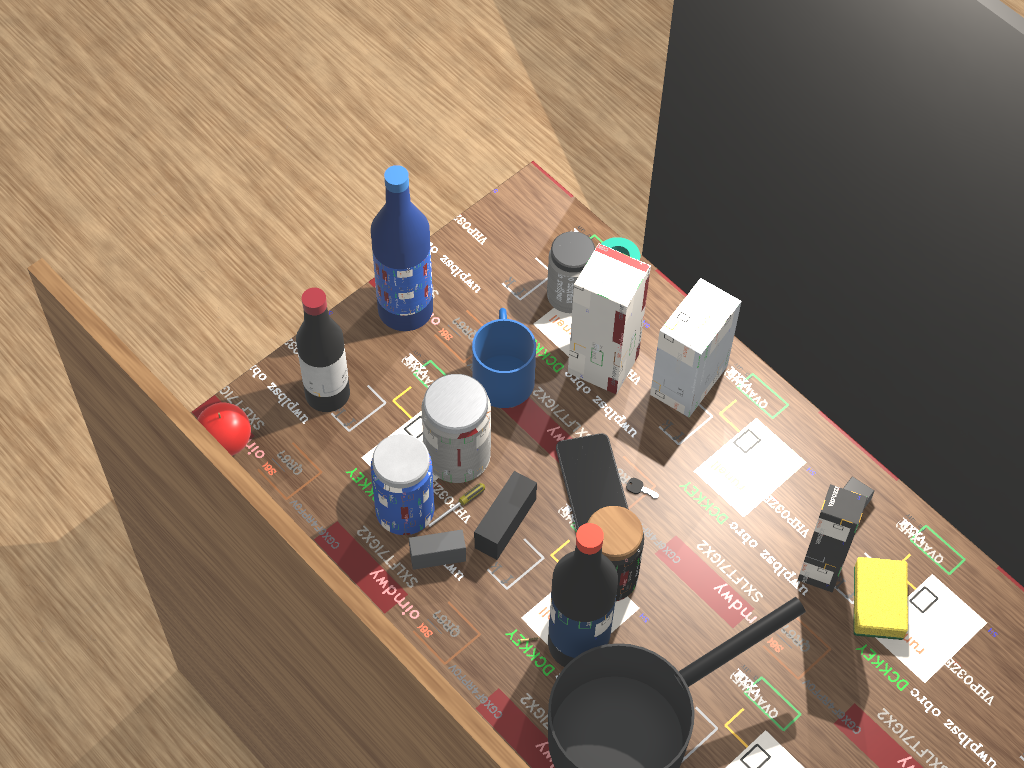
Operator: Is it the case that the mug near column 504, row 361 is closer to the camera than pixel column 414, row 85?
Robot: Yes.
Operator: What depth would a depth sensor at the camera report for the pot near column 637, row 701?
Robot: 2.28 metres.
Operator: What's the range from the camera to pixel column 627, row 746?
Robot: 2.25 metres.
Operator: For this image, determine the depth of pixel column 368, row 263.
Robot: 3.44 metres.
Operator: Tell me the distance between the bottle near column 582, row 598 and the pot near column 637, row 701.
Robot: 0.22 metres.
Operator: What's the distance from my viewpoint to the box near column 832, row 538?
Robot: 2.24 metres.
